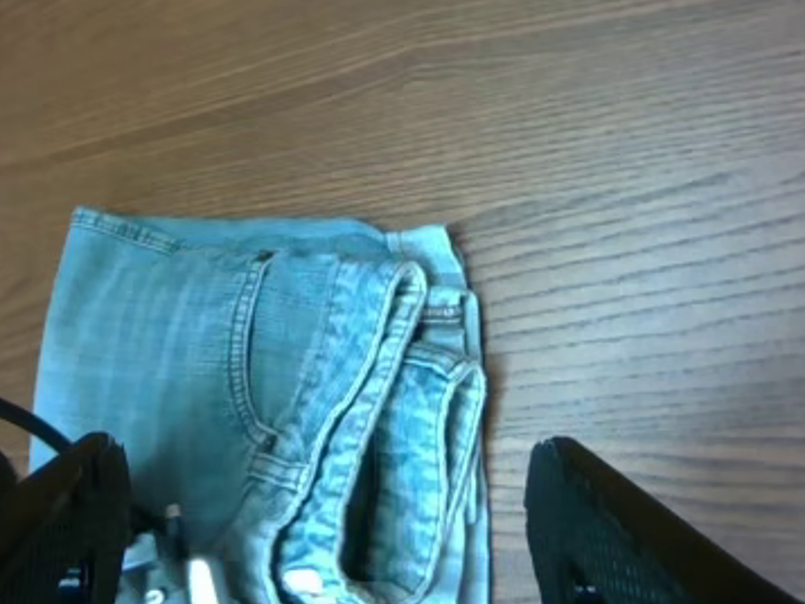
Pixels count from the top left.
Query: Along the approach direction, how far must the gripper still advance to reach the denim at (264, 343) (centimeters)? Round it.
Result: ~25cm
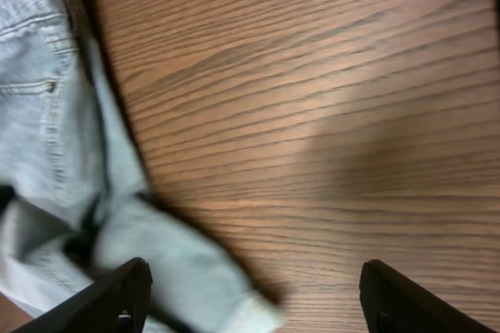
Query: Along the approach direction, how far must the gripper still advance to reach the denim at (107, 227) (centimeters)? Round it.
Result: ~18cm
